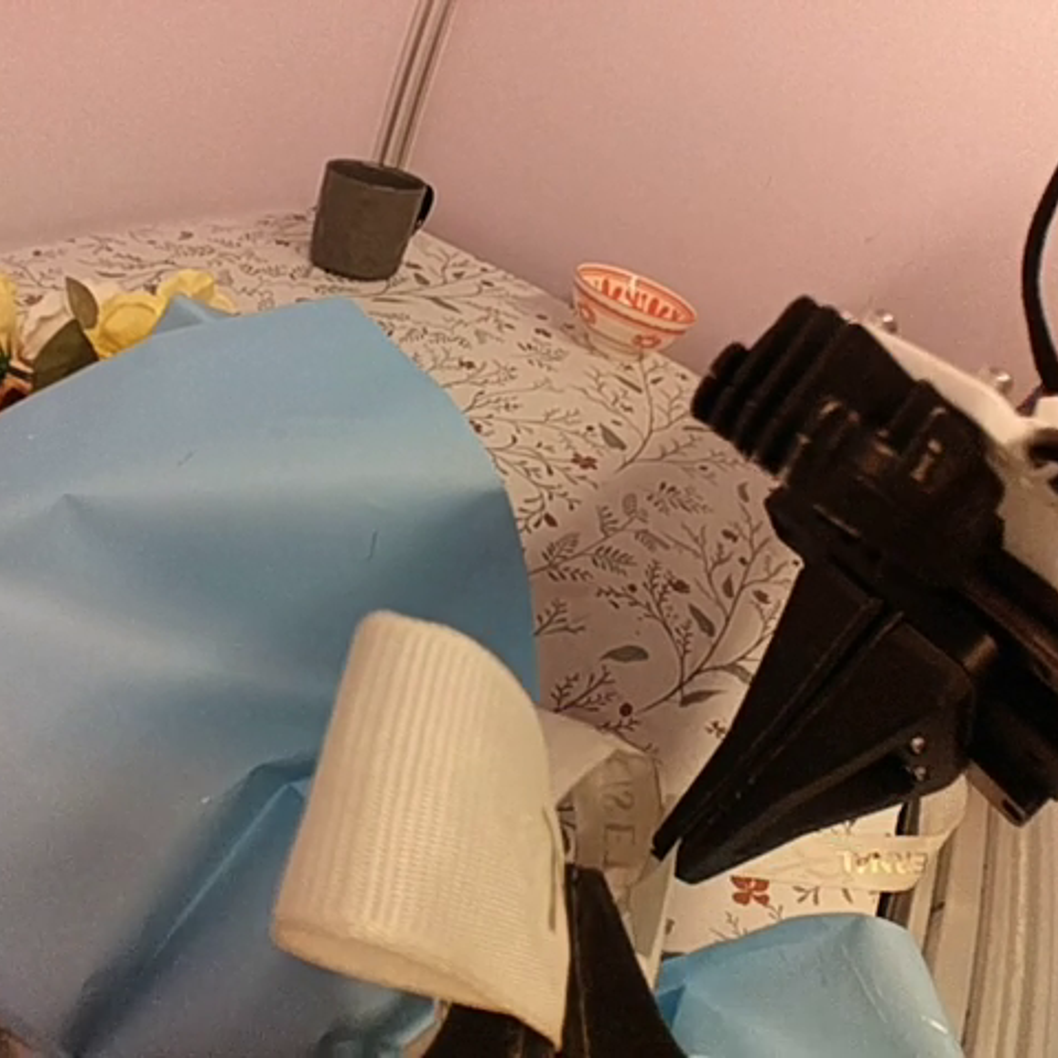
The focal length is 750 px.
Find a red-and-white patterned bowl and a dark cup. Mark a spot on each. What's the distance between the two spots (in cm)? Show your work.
Red-and-white patterned bowl: pixel (633, 314), depth ≈ 60.1 cm
Dark cup: pixel (373, 208), depth ≈ 56.9 cm
Gap across the image ≈ 23.0 cm
Depth gap = 60.1 − 56.9 = 3.2 cm
Straight-line distance = √(gap across the image² + depth gap²) = √(23.0² + 3.2²) = 23.2 cm
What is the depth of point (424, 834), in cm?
6.3
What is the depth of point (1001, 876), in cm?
29.6
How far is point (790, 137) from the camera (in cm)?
61.3
